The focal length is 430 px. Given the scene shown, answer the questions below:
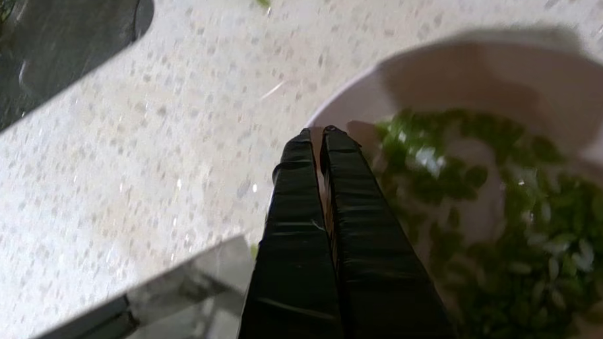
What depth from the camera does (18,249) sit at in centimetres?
19.4

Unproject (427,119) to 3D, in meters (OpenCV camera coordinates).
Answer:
(0.043, -0.017, 0.145)

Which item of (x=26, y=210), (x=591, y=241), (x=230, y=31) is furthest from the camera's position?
(x=26, y=210)

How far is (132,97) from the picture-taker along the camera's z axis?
7.12 inches

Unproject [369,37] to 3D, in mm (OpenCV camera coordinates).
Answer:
(26, -50, 160)

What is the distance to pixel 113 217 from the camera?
7.24 inches

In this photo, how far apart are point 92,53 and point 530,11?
179 millimetres

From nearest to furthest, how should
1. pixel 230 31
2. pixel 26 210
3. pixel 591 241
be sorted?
pixel 591 241, pixel 230 31, pixel 26 210

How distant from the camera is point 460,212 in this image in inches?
5.49

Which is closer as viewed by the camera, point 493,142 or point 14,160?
point 493,142

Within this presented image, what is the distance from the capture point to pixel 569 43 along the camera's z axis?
146 millimetres

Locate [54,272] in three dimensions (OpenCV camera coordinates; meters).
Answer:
(-0.114, 0.047, 0.190)

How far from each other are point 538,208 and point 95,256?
177mm

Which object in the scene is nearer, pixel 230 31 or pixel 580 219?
pixel 580 219

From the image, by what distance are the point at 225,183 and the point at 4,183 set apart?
112 millimetres

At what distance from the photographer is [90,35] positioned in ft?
0.612

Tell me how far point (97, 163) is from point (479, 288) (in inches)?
6.34

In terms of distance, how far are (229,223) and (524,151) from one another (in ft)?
0.367

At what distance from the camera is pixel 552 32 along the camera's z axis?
0.483ft

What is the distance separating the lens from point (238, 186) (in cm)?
17.2

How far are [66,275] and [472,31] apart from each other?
0.653 feet

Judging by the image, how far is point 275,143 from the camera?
16.8 centimetres

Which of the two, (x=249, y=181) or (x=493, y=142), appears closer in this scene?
(x=493, y=142)
